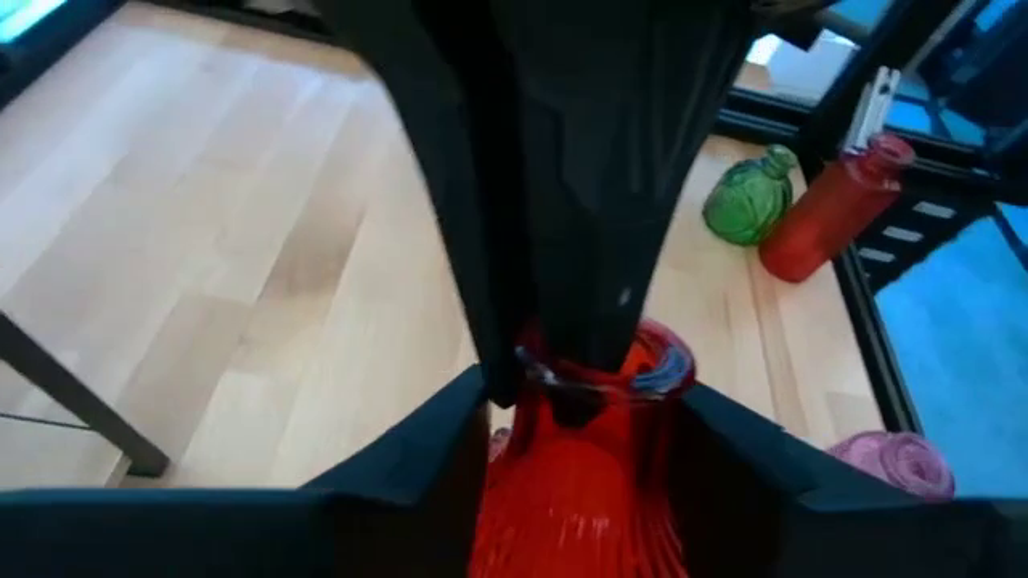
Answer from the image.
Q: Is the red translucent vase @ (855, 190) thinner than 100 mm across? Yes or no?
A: Yes.
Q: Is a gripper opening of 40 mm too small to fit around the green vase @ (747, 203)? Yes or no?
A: Yes.
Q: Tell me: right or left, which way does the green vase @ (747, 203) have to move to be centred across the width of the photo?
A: Left.
